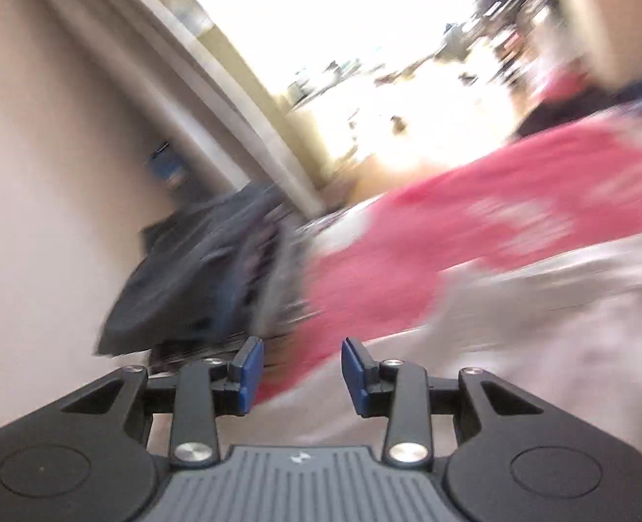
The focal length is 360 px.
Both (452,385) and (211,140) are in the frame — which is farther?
(211,140)

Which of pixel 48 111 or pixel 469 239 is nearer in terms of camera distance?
pixel 469 239

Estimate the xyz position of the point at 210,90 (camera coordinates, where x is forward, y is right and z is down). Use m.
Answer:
(1.398, -0.466, -0.740)

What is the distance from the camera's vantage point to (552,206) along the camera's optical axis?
36.6cm

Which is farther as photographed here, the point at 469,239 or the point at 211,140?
the point at 211,140

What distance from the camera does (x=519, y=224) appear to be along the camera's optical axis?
0.382 meters

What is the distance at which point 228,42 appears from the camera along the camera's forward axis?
1666 mm

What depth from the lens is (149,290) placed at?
0.477m

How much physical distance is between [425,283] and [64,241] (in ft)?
3.978

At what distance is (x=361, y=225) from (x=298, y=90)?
65.47 inches

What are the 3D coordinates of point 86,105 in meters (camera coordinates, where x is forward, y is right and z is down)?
(1.264, -1.029, -0.707)

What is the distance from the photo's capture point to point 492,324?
0.986 feet

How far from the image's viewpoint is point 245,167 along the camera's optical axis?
61.10 inches

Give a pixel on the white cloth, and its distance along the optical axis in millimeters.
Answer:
[539, 342], 268 millimeters

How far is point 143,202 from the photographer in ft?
4.578

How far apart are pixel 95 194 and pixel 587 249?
149.0 cm

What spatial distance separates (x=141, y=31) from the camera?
118.9 cm

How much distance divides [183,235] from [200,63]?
1.228m
